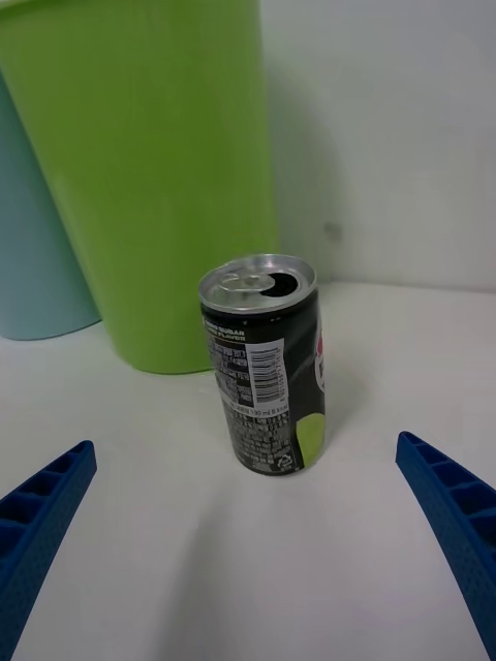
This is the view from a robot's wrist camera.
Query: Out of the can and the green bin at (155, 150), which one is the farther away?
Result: the green bin
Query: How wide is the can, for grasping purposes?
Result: 5.1 centimeters
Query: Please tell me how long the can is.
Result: 11.1 centimeters
